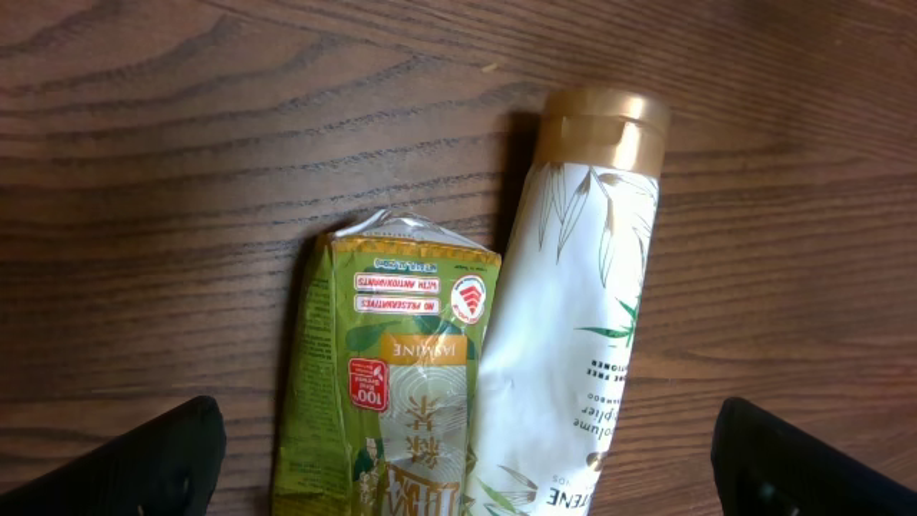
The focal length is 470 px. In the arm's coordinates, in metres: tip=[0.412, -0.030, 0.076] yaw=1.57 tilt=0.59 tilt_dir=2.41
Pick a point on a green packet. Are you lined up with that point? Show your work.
Green packet: pixel (399, 277)
Spot straight below the gripper: (400, 375)
Error right in the picture ≈ 0.000 m
Error up in the picture ≈ 0.028 m
Picture right, in the arm's axes = (cos(yaw), sin(yaw)) = (cos(1.57), sin(1.57)) = (0.001, 1.000)
Picture up, in the arm's axes = (-sin(yaw), cos(yaw)) = (-1.000, 0.001)
Move = error right × picture right + error up × picture up = 0.000 × (0.001, 1.000) + 0.028 × (-1.000, 0.001) = (-0.028, 0.000) m
Goal = tip + move = (0.412, -0.030) + (-0.028, 0.000) = (0.384, -0.030) m
Distance to move = √((-0.028)² + 0.000²) = 0.028 m
Lined up (within 0.02 m)? 0.028 ≥ 0.02, so no
